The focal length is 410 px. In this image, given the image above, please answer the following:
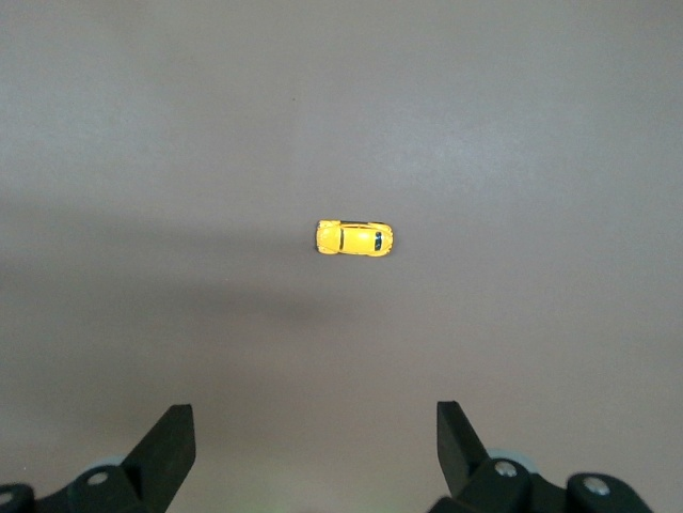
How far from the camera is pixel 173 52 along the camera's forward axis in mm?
576

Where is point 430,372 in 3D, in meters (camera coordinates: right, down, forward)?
(0.131, 0.174, 0.628)

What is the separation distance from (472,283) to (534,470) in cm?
31.5

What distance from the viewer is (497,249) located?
59.6 cm

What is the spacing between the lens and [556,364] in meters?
0.61

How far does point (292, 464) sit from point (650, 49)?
2.570 ft

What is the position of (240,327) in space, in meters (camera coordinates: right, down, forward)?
(-0.159, 0.106, 0.634)

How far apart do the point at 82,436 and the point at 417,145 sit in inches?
27.77

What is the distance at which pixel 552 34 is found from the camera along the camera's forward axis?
21.26 inches

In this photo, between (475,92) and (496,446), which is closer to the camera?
(475,92)

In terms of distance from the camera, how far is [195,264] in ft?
2.05

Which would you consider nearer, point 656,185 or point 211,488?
point 656,185

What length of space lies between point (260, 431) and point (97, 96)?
56.1 cm

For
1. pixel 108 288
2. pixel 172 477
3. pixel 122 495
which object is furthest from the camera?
pixel 108 288

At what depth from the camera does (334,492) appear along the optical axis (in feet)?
2.18

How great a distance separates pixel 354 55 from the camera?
1.835 feet

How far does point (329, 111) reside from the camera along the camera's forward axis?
1.894ft

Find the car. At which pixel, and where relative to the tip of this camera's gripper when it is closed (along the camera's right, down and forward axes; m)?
(354,237), offset (0.025, -0.088, 0.405)
